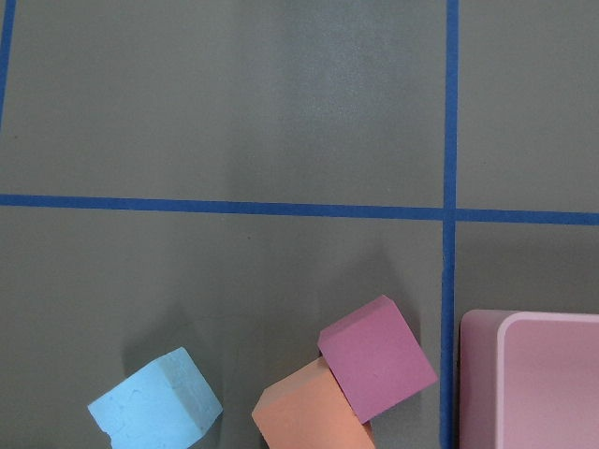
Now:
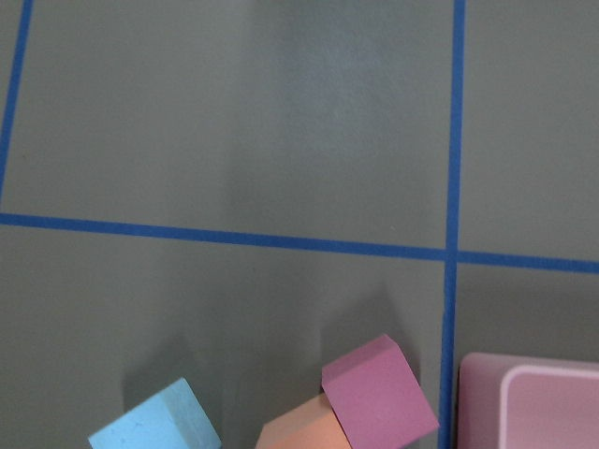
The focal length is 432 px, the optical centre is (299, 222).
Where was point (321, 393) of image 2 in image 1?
[320, 355]
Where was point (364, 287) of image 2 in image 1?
[360, 249]
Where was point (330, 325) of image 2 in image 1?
[328, 289]
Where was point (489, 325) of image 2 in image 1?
[490, 282]
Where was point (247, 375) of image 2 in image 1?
[246, 341]
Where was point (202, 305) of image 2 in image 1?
[198, 274]
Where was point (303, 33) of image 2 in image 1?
out of view
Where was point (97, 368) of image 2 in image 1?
[98, 340]
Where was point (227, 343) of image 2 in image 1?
[225, 311]
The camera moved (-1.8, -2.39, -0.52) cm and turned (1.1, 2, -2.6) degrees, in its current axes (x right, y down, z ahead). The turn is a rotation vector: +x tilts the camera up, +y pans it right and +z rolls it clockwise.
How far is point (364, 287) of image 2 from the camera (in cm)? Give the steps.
Match in image 1: (360, 249)
Lens distortion: small
With the camera's turn undone = (360, 249) rotated by (-1.1, -2, 2.6) degrees = (343, 260)
Shift in y = 260 - 287 = -27 px
Pixels from centre = 260 - 222 = 38 px
Depth = (focal length * move down - pixels from centre * move ahead) / shift = (432 * (-2.39) - 38 * (-0.52)) / (-27) = (-1032.48 - (-19.76)) / (-27) = -1012.72 / (-27) = 37.5 cm
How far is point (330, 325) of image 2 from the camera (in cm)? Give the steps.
Match in image 1: (328, 289)
Lens distortion: small
With the camera's turn undone = (328, 289) rotated by (-1.1, -2, 2.6) degrees = (310, 298)
Shift in y = 298 - 325 = -27 px
Pixels from centre = 298 - 222 = 76 px
Depth = (focal length * move down - pixels from centre * move ahead) / shift = (432 * (-2.39) - 76 * (-0.52)) / (-27) = (-1032.48 - (-39.52)) / (-27) = -992.96 / (-27) = 36.8 cm
